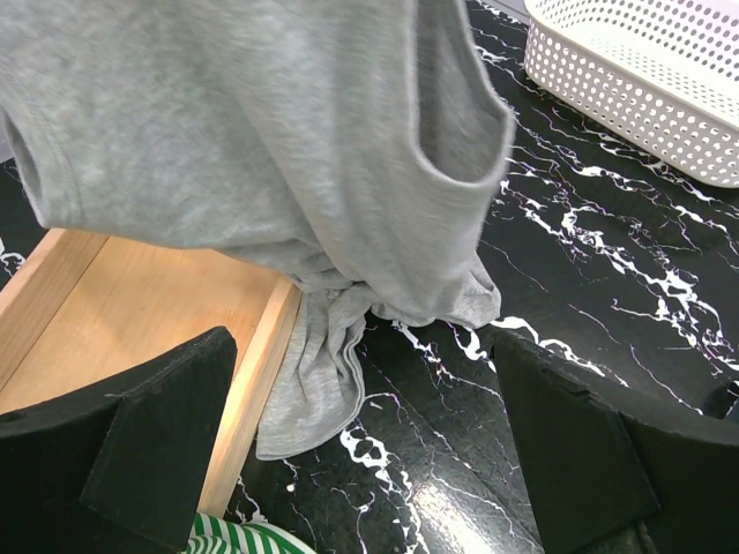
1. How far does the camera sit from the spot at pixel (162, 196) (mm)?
238 millimetres
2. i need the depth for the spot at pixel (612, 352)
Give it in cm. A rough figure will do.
40 centimetres
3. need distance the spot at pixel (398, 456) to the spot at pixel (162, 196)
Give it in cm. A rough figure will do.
25 centimetres
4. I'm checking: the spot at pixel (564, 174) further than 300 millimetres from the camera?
Yes
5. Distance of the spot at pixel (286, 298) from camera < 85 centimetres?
Yes
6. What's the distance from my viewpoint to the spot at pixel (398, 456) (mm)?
354 millimetres
